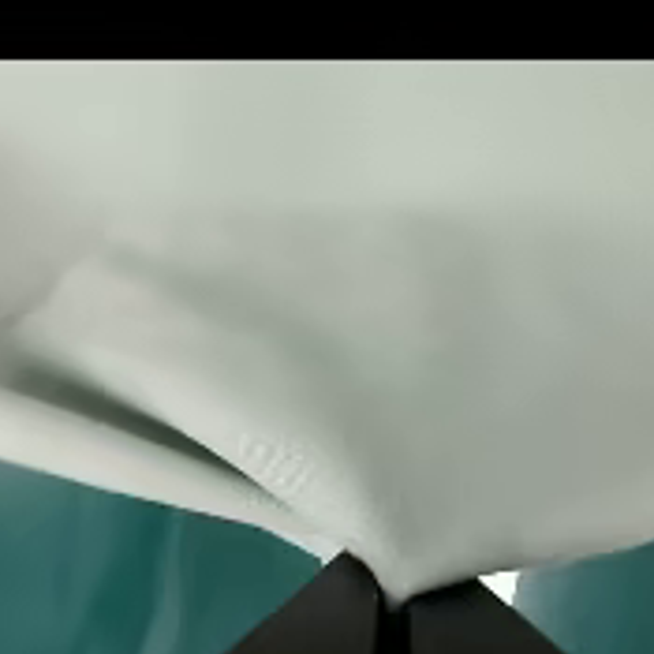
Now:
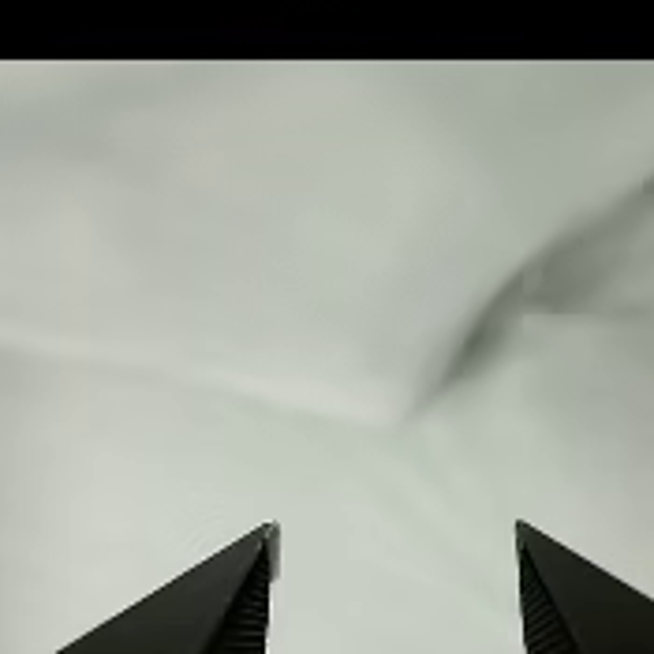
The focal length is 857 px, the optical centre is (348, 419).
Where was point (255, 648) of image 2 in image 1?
on the gripper
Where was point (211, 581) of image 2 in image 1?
on the gripper
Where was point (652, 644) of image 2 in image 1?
on the gripper
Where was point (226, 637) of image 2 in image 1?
on the gripper
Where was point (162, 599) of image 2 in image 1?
on the gripper
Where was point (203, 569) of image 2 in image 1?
on the gripper
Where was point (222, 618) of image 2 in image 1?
on the gripper
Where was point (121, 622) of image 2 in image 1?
on the gripper
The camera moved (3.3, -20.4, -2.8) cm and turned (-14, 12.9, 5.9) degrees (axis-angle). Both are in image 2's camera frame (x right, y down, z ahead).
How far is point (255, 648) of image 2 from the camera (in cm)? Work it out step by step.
Match in image 1: it moves with the camera, so can't triangulate
Estimated depth ≈ 15.4 cm
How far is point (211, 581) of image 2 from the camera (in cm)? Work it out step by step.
Match in image 1: it moves with the camera, so can't triangulate
Estimated depth ≈ 13.6 cm
